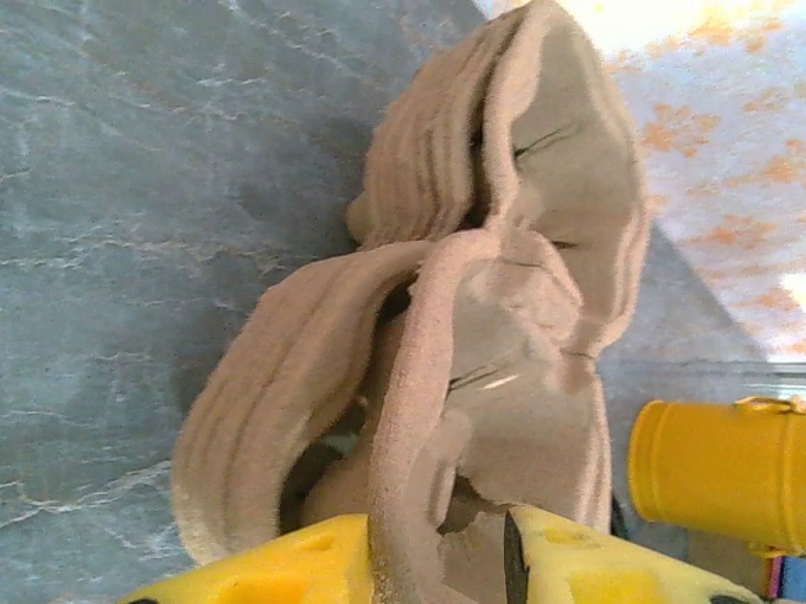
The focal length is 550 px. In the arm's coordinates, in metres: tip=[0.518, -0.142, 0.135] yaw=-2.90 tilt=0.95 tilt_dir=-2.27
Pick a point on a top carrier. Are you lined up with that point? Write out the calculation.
Top carrier: pixel (515, 279)
Going straight down, the gripper lands at: (288, 493)
Offset right in the picture: about 0.055 m
Offset up in the picture: about 0.053 m
Picture right, in the arm's axes = (cos(yaw), sin(yaw)) = (cos(-2.90), sin(-2.90)) = (-0.971, -0.239)
Picture up, in the arm's axes = (-sin(yaw), cos(yaw)) = (0.239, -0.971)
Move = offset right * picture right + offset up * picture up = 0.055 * (-0.971, -0.239) + 0.053 * (0.239, -0.971) = (-0.041, -0.065) m
Goal = tip + move = (0.518, -0.142) + (-0.041, -0.065) = (0.477, -0.207) m
Length of the move = sqrt((-0.041)^2 + (-0.065)^2) = 0.077 m
Lined up (within 0.02 m)? 0.077 >= 0.02, so no
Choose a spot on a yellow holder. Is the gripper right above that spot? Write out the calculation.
Yellow holder: pixel (724, 473)
Going straight down, the gripper lands at: (288, 493)
Offset right in the picture: about 0.311 m
Offset up in the picture: about -0.044 m, after correcting for the viewing angle (in raw pixels, the point is above the landing spot)
Picture right, in the arm's axes = (cos(yaw), sin(yaw)) = (cos(-2.90), sin(-2.90)) = (-0.971, -0.239)
Picture up, in the arm's axes = (-sin(yaw), cos(yaw)) = (0.239, -0.971)
Move = offset right * picture right + offset up * picture up = 0.311 * (-0.971, -0.239) + (-0.044) * (0.239, -0.971) = (-0.312, -0.032) m
Goal = tip + move = (0.518, -0.142) + (-0.312, -0.032) = (0.206, -0.174) m
Length of the move = sqrt((-0.312)^2 + (-0.032)^2) = 0.314 m
Lined up (within 0.02 m)? 0.314 >= 0.02, so no
